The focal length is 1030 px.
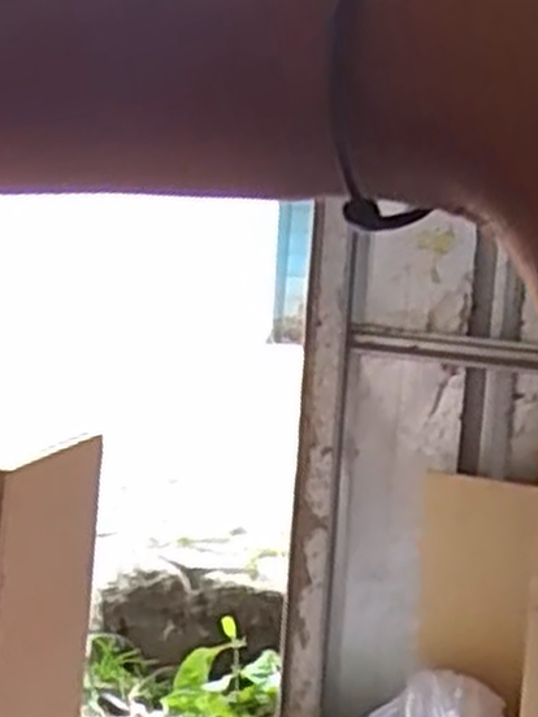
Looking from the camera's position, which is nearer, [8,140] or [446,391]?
[8,140]

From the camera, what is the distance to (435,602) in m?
1.78

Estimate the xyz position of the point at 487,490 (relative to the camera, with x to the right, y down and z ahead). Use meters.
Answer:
(0.360, 0.217, 1.713)

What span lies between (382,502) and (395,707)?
338 millimetres

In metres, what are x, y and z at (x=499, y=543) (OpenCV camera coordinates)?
(0.381, 0.306, 1.724)

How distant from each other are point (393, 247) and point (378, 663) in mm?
720

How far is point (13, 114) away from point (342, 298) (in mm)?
1596

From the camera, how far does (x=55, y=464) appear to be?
58.8 cm

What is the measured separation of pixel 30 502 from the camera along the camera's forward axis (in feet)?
1.81

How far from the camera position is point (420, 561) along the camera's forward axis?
179.4 centimetres

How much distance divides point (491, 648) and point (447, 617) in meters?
0.10

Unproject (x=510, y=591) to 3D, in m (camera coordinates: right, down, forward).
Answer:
(0.389, 0.377, 1.689)

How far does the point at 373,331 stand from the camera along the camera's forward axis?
1.80 m

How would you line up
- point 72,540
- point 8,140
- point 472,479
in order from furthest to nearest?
point 472,479 > point 72,540 > point 8,140

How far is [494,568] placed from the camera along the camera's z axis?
173.0cm

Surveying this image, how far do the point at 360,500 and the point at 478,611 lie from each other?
0.891 ft

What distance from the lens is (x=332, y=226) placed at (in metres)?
1.80

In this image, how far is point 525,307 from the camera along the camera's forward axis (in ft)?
5.72

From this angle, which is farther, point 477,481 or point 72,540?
point 477,481

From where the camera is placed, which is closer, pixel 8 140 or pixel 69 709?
pixel 8 140

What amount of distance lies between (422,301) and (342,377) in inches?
7.77

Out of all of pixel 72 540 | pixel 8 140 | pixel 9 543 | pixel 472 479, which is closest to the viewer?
pixel 8 140

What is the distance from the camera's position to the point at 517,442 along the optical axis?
5.794 ft
